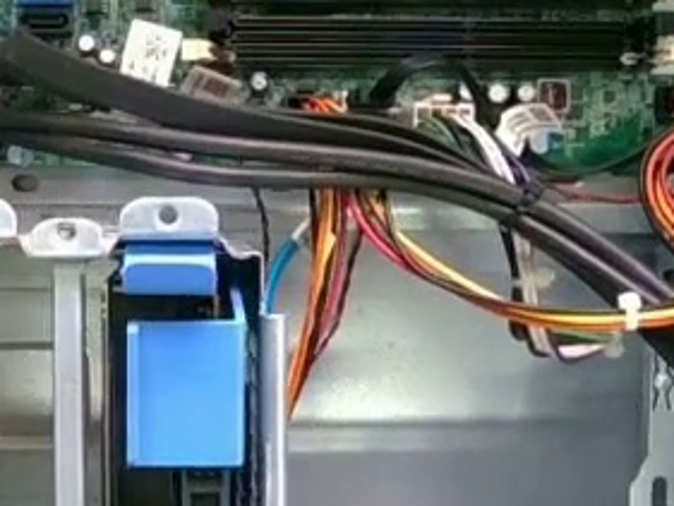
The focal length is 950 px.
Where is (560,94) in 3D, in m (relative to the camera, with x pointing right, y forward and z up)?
(0.070, 0.316, 0.050)

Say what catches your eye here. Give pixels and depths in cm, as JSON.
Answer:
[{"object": "disk", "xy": [178, 387], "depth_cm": 16.6}]

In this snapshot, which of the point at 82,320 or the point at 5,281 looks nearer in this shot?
the point at 82,320

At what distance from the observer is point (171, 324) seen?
166 mm

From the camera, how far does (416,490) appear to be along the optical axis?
0.338 meters

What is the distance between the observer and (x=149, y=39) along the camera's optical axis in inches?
9.04

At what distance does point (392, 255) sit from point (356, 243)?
79mm

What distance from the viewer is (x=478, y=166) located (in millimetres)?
262

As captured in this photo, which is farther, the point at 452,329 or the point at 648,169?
the point at 452,329

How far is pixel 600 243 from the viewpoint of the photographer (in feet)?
0.829

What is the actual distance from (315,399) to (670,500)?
4.44 inches

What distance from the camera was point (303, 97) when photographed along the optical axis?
0.289m

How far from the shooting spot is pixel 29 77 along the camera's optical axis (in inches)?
9.31

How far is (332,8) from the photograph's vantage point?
0.304 meters

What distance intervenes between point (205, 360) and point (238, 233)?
0.467 feet

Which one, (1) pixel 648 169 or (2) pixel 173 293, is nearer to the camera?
(2) pixel 173 293

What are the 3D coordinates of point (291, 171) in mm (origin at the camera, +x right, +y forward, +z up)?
(-12, 241, 21)

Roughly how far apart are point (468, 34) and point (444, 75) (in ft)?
0.051
